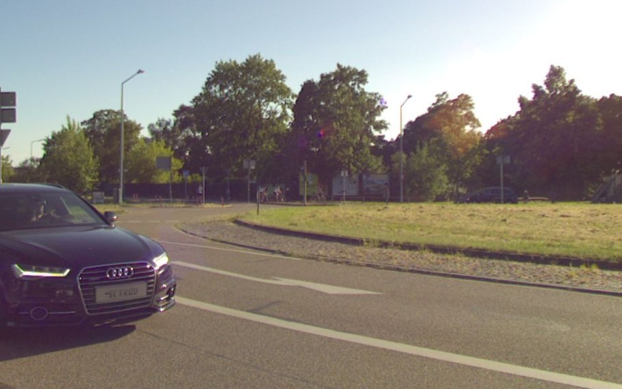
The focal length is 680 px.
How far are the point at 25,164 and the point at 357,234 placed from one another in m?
46.6

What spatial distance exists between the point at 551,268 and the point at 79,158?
176 ft

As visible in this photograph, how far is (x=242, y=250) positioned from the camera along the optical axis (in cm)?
1502

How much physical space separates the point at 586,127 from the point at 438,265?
202 ft

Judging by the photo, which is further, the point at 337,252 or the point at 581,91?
the point at 581,91

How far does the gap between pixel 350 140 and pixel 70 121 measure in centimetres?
3114

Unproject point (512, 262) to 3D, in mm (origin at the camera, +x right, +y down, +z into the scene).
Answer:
(3288, 1079, 11786)

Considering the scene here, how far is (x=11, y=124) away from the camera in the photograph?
83.4 feet

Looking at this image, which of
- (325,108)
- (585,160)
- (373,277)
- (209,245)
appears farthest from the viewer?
(325,108)

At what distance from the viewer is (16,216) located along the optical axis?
340 inches

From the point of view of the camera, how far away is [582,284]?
949cm

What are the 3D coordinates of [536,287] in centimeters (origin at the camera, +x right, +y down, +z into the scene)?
(299, 120, 959)

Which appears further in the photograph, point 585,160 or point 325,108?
point 325,108

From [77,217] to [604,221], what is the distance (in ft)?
56.8

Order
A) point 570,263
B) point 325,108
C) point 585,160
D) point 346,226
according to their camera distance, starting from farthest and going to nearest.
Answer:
point 325,108 > point 585,160 > point 346,226 > point 570,263

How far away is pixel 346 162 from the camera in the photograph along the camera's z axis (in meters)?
80.5

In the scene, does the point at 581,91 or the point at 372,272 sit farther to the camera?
the point at 581,91

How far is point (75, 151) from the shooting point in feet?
193

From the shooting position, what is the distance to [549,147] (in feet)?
216

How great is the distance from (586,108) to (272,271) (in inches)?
2463

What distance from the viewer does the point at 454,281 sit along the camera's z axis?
10.2m

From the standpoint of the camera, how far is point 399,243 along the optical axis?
1412cm

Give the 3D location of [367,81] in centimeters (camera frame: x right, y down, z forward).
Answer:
(629, -1245, 7814)
